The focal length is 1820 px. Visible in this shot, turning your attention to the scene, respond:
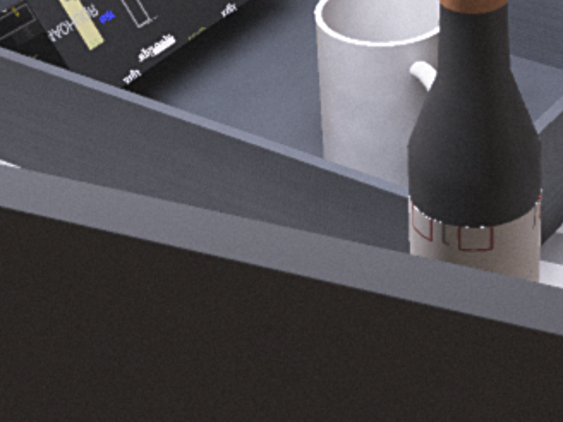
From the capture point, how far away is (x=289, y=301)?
1.734 ft

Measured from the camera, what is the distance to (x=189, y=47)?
1.17 meters

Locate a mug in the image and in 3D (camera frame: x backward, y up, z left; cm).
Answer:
[375, 76], at (-97.9, 7.2, -5.0)

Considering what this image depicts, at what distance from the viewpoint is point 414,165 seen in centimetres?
80.0

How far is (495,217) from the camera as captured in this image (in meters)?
0.80

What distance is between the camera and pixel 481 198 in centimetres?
78.8

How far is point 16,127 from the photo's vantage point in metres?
1.05

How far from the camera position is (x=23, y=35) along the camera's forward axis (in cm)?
105.1

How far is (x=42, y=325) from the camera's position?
581 millimetres
